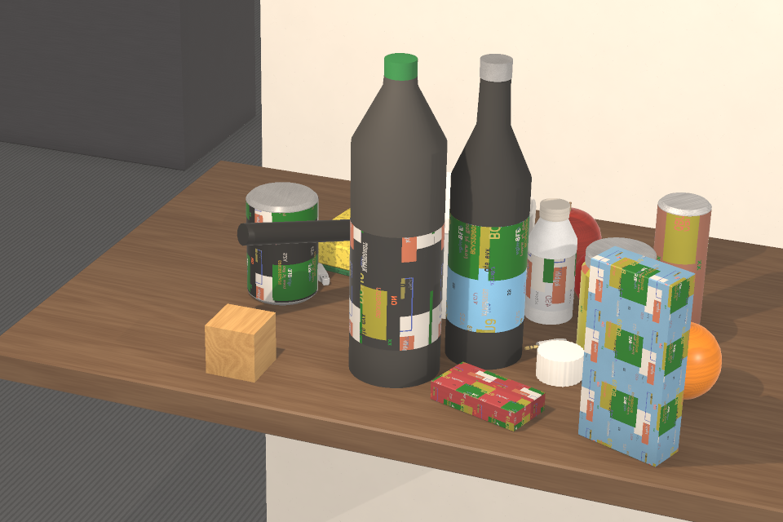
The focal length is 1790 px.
Of the box seen at [635, 354] and the plug seen at [323, 275], nearest the camera position is the box.
Of the cube seen at [240, 342] and pixel [296, 121], nearest the camera position is the cube seen at [240, 342].
Of pixel [576, 211] and pixel [674, 295], nearest the camera position is pixel [674, 295].
distance from pixel [442, 232] to the box seen at [635, 354] is roughly 0.22 m
The camera's distance to pixel [433, 397] comes out to 1.66 m.
